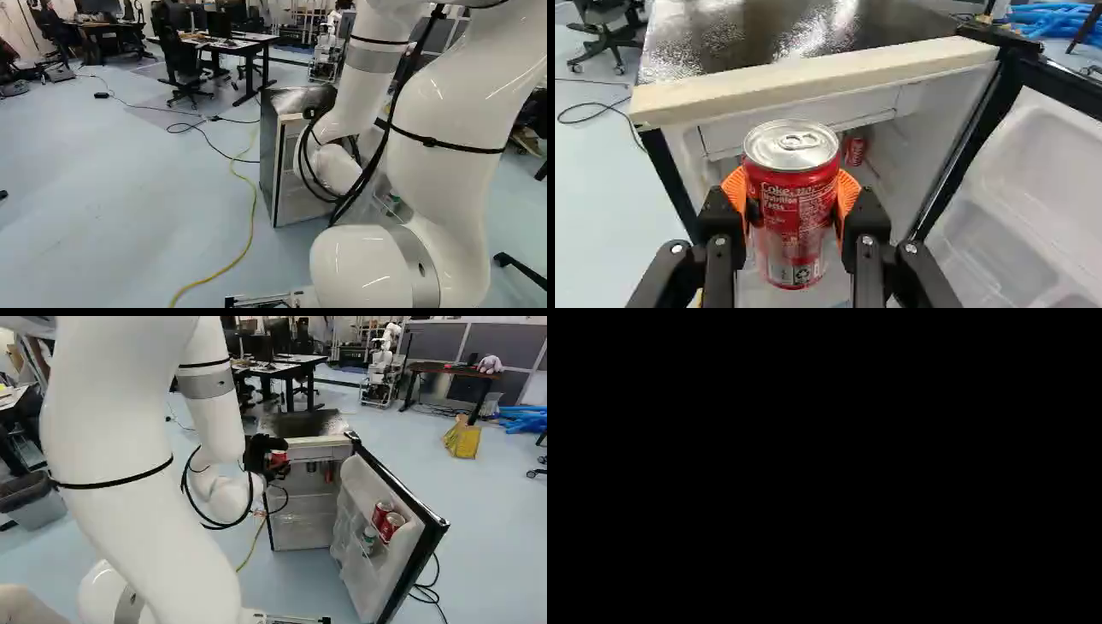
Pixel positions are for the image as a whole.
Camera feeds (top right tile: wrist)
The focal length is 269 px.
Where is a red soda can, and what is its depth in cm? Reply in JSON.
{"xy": [790, 218], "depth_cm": 15.3}
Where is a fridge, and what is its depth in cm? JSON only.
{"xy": [817, 82], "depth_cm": 27.7}
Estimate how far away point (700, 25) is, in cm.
40.1
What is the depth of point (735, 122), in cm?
30.4
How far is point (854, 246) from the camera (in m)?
0.128
